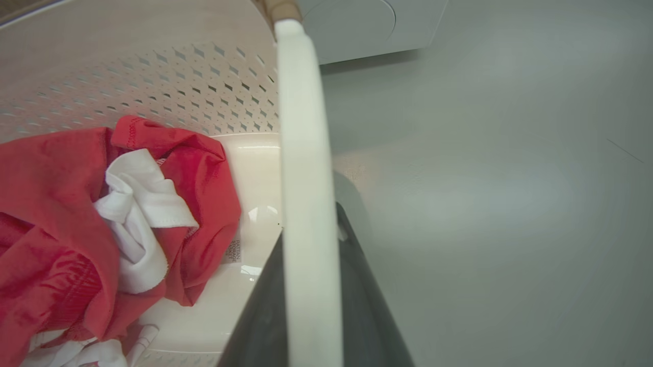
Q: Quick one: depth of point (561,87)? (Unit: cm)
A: 17.9 cm
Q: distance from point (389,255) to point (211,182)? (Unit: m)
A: 0.150 m
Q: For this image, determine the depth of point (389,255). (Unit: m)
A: 0.206 m
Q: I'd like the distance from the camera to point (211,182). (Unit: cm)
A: 18.5 cm
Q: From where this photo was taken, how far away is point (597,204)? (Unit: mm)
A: 191 mm
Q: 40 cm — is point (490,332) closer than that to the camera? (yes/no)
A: Yes
